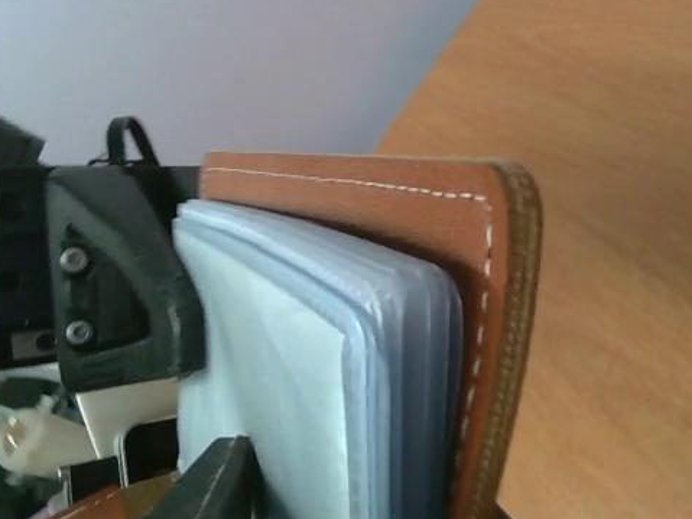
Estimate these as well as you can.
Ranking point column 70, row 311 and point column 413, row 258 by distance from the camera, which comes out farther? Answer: point column 70, row 311
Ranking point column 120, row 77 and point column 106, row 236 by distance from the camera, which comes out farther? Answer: point column 120, row 77
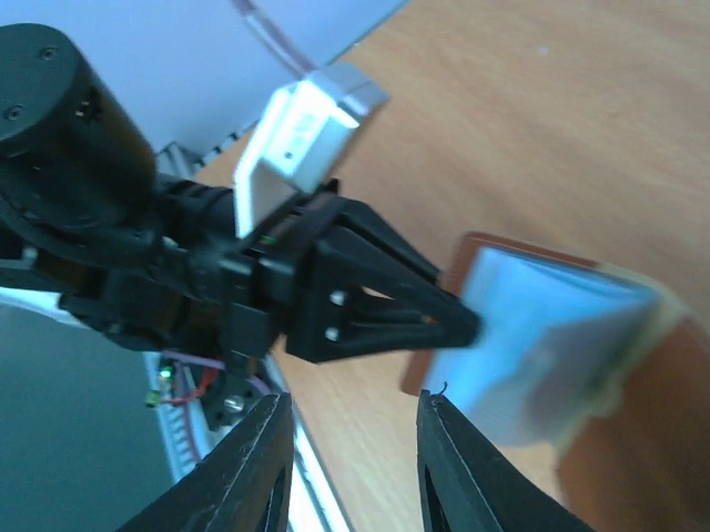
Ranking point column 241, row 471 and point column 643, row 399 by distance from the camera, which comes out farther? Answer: point column 643, row 399
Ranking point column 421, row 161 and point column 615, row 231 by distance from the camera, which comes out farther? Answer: point column 421, row 161
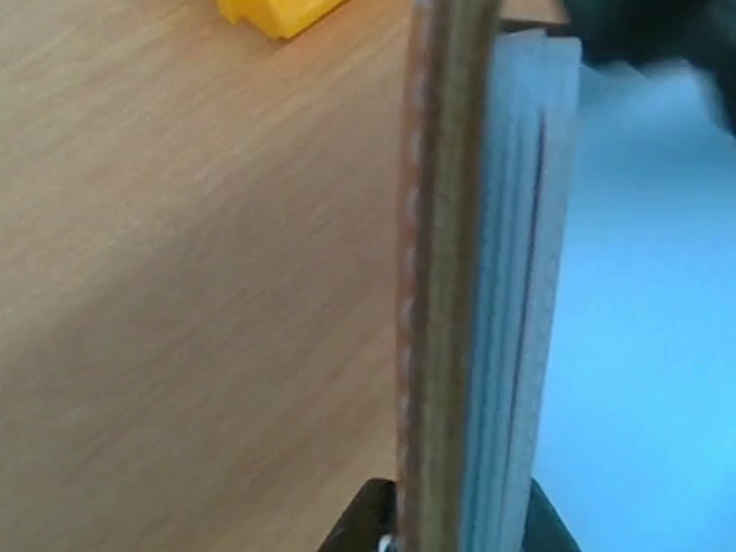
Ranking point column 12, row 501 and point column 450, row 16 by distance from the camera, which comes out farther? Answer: point column 12, row 501
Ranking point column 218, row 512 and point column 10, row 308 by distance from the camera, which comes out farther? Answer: point column 10, row 308
